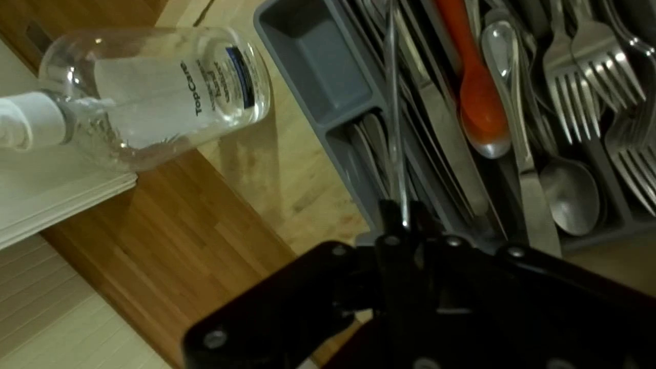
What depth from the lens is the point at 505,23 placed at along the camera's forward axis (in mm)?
279

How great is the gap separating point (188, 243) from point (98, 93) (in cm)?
170.9

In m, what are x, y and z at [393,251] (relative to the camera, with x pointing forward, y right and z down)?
(0.121, 0.020, 0.021)

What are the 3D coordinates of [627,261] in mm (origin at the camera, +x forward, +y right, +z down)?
(340, 268, 68)

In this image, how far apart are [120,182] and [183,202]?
0.303m

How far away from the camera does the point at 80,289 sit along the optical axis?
7.186 ft

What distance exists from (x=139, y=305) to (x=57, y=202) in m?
0.904

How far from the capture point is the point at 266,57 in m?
0.382

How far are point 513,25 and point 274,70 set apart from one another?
0.220 meters

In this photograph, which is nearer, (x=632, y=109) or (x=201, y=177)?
(x=632, y=109)

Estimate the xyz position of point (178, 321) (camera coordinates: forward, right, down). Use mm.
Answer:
(2075, -837, 749)

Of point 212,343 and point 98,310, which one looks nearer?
point 212,343

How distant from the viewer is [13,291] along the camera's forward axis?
196.8cm

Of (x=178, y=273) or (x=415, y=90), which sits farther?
(x=178, y=273)

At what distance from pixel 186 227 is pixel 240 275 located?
1.113ft

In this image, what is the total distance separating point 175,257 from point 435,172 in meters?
1.802

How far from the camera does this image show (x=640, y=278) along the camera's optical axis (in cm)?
34.2

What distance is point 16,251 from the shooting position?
6.846 feet

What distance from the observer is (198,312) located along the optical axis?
1983mm

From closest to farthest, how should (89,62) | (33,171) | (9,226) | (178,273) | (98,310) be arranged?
(89,62), (9,226), (33,171), (178,273), (98,310)

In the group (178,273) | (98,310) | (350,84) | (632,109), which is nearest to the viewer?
(632,109)

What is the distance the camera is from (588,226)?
0.301m

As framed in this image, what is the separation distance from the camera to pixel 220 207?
1656 mm
